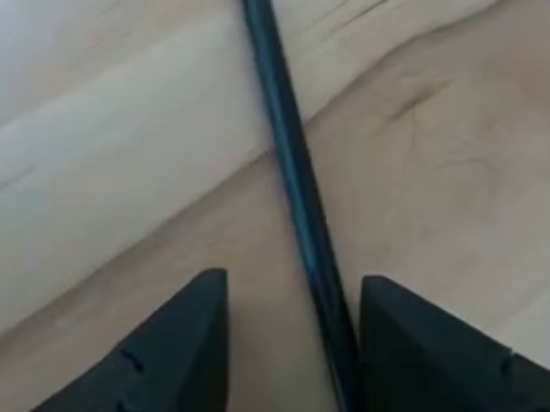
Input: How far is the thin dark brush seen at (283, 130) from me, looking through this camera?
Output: About 0.121 metres.
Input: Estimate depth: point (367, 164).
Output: About 0.123 metres.
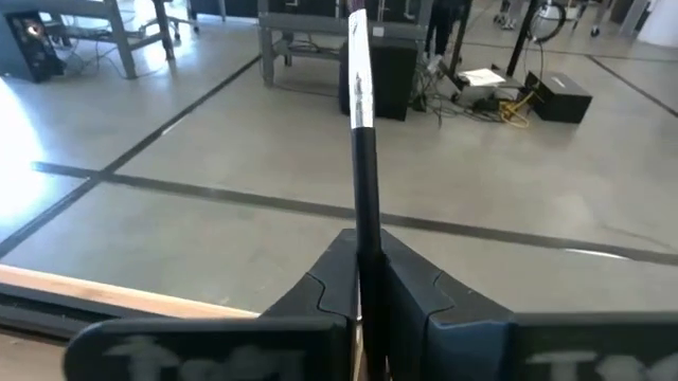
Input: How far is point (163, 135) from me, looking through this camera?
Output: About 2.062 metres.
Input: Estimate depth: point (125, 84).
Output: About 2.669 metres.
